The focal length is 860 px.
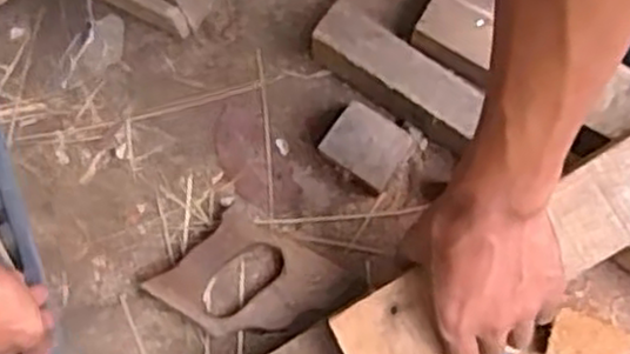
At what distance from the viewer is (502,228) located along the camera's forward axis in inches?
19.49

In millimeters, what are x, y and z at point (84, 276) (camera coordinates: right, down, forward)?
(-192, 83, 712)

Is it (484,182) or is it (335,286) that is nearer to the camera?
(484,182)

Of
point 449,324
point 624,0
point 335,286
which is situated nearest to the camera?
point 624,0

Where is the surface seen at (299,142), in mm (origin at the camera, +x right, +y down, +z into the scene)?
(-14, -29, 729)

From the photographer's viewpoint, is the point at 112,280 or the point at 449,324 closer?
the point at 449,324

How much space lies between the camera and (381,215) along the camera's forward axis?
71.2cm

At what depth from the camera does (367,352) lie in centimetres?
56.7

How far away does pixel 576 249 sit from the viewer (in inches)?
22.10

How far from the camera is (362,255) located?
689 millimetres

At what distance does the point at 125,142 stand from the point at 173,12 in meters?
0.118

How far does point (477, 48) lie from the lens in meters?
0.654

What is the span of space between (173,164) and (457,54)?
0.830ft

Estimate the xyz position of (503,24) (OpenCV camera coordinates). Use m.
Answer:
(0.090, -0.073, 0.409)

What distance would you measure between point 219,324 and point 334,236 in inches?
4.55

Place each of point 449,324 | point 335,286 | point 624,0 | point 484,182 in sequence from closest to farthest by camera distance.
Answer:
point 624,0, point 484,182, point 449,324, point 335,286

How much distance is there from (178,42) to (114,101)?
0.248ft

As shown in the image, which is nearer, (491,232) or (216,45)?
(491,232)

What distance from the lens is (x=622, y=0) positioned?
0.356m

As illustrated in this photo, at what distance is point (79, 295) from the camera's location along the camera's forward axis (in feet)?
2.325

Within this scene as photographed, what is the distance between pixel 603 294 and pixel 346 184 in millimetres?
225

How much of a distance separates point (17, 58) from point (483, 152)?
1.533 ft

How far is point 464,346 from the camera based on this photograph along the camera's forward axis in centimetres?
53.7
